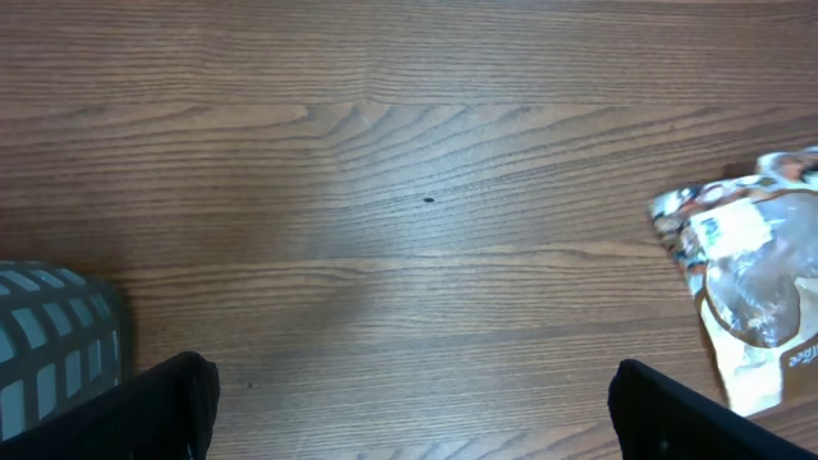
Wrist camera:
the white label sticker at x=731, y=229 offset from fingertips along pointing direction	245 millimetres.
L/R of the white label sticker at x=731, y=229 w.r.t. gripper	Right.
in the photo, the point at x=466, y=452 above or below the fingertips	Below.
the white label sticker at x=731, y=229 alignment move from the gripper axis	273 millimetres to the right / 80 millimetres down.
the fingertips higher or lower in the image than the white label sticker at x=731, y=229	Lower.
